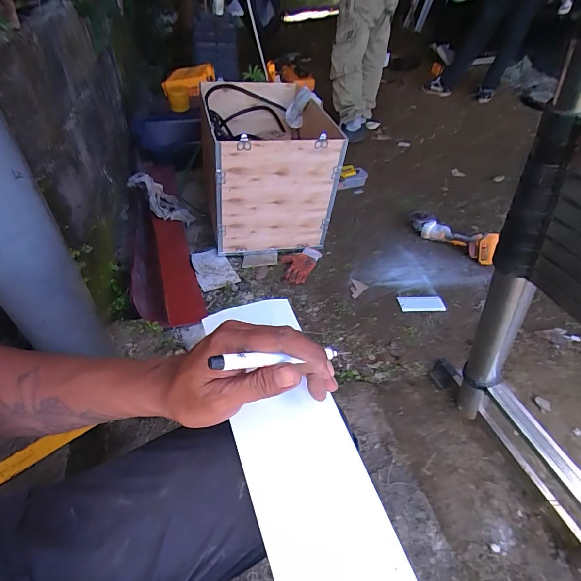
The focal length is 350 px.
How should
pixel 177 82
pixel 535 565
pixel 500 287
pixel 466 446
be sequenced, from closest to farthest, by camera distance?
pixel 500 287 < pixel 535 565 < pixel 466 446 < pixel 177 82

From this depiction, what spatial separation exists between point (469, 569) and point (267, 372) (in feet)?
2.679

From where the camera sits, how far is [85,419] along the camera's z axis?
29.7 cm

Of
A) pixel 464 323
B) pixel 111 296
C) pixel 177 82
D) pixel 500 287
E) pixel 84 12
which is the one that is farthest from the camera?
pixel 177 82

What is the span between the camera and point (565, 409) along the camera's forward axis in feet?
3.427

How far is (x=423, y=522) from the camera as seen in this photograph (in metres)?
0.773

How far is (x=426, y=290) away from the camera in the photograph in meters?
1.390

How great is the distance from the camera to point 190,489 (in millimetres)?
279

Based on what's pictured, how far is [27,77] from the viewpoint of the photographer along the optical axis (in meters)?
0.722

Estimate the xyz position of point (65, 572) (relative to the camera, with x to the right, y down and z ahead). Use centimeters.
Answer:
(-19.4, 24.3, 25.3)

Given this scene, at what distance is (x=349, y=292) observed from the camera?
1373mm

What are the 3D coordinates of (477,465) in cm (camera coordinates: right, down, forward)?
(46.6, 45.1, 89.3)

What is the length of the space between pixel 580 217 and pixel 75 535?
63.8 centimetres

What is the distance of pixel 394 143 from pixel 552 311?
139.8cm

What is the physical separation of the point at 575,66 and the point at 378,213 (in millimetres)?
1361

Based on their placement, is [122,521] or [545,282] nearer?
[122,521]

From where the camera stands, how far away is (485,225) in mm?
1745

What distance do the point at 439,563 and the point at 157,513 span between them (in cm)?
73.1

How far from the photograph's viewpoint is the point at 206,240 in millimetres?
1576

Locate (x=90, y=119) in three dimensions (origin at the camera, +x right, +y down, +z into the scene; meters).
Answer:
(-0.699, -0.581, 1.195)

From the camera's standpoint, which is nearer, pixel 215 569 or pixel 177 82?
pixel 215 569

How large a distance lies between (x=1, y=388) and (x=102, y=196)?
1046mm
